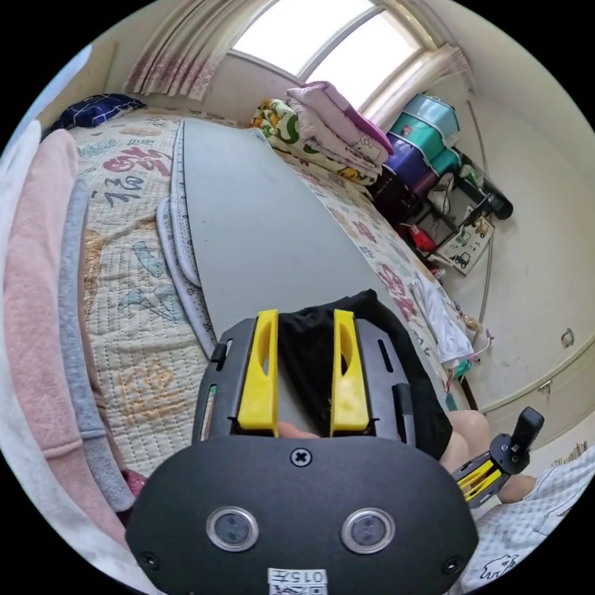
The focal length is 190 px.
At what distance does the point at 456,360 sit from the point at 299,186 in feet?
2.72

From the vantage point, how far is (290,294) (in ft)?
0.94

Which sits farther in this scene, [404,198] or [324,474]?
[404,198]

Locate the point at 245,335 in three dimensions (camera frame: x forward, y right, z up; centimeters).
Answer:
(9.5, -2.7, -1.9)

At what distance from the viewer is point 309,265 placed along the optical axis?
361 mm

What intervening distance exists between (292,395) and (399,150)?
2113 mm

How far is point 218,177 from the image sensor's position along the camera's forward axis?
395 millimetres

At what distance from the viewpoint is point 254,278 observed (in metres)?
0.27

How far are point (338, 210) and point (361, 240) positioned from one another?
0.17 m

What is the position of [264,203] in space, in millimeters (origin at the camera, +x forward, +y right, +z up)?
(419, -79, 221)

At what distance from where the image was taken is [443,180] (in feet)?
4.66

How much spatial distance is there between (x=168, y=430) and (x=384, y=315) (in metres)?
0.31

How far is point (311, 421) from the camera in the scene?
184 mm

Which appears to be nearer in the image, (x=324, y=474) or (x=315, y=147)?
(x=324, y=474)

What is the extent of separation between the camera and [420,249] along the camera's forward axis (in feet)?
5.61

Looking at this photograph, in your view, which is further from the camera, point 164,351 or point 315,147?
point 315,147

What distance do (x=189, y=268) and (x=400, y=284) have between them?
659mm

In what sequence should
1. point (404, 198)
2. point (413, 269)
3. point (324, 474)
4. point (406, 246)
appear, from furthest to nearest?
point (404, 198) → point (406, 246) → point (413, 269) → point (324, 474)

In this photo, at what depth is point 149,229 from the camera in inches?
9.61

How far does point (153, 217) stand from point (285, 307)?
0.28m

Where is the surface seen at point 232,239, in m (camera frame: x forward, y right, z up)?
(0.293, -0.106, 0.094)

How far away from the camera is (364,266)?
501 millimetres

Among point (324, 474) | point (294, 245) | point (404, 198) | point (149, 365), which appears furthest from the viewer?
point (404, 198)
